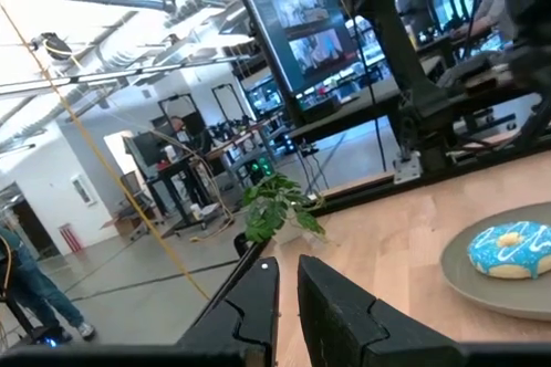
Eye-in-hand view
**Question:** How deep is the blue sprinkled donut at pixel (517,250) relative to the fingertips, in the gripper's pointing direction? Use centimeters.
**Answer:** ~22.8 cm

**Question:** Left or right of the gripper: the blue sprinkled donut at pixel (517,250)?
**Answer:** right

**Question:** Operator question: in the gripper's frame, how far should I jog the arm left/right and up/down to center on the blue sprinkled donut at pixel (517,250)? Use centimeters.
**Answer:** right by 26.2 cm / down by 11.4 cm

